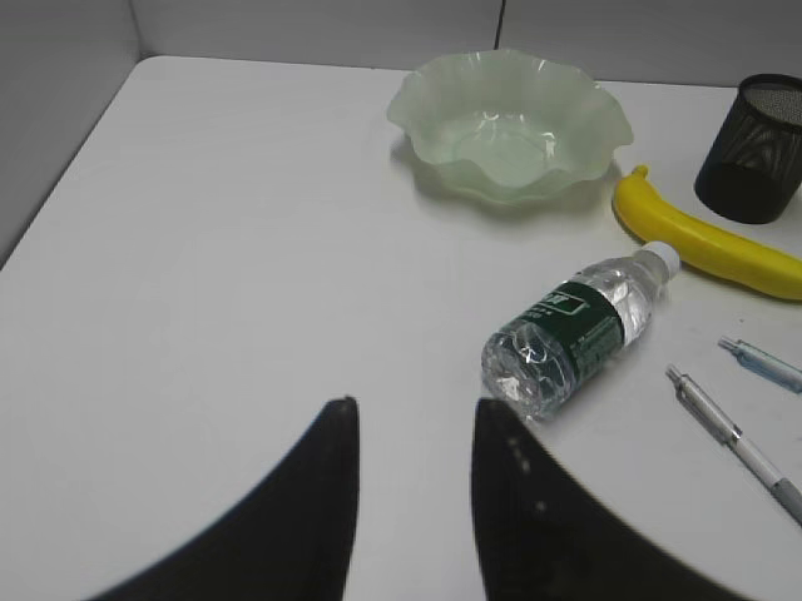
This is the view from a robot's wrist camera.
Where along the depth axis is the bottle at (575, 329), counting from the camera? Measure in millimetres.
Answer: 378 mm
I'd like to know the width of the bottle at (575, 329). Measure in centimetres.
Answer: 5.7 cm
